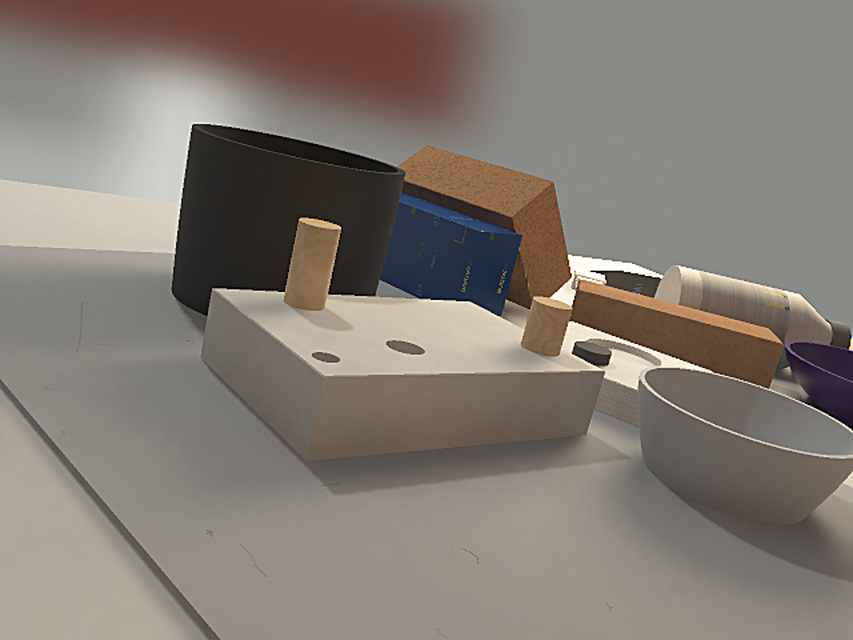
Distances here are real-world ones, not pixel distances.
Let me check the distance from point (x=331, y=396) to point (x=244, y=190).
roughly 5.8 in
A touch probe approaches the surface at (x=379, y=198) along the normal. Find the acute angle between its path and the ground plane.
roughly 1 deg
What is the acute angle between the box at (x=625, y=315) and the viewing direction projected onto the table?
roughly 82 deg
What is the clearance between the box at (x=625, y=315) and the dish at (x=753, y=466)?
roughly 5.2 in
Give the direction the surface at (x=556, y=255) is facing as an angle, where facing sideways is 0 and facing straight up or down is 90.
roughly 0 deg
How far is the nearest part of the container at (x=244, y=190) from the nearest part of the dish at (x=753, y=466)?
roughly 5.7 in
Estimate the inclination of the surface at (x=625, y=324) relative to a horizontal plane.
roughly 90 deg
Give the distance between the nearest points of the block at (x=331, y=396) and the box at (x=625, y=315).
roughly 4.7 in
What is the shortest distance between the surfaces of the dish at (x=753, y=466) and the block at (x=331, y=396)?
roughly 0.6 in
